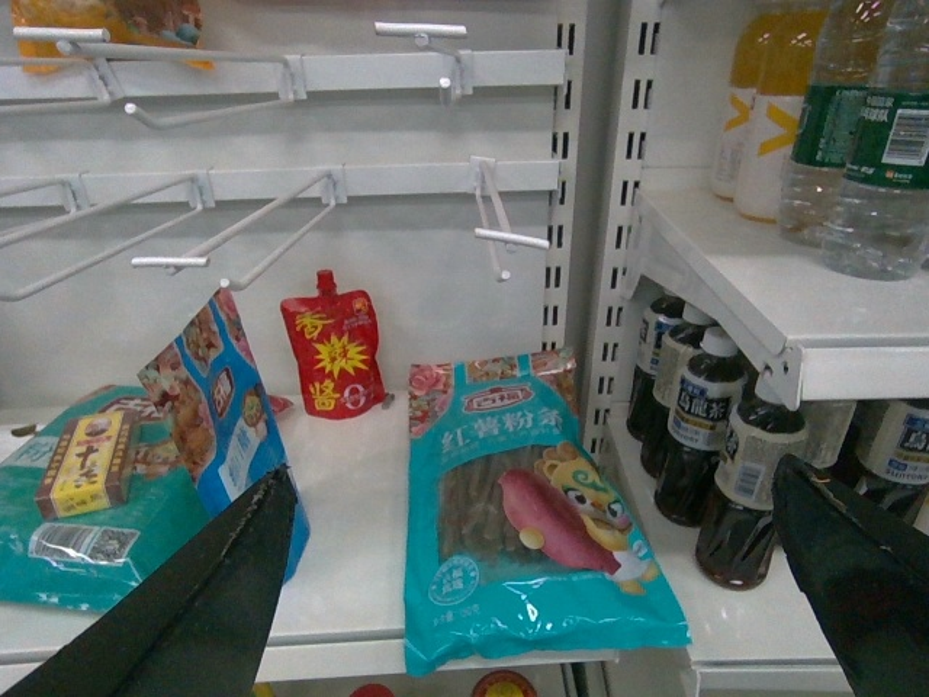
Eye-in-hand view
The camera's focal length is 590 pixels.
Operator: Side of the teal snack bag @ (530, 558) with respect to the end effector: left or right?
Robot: right
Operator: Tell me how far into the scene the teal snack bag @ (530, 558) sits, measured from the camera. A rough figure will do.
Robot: roughly 44 centimeters
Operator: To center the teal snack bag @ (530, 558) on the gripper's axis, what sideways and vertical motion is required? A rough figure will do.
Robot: right 3 centimeters and down 28 centimeters
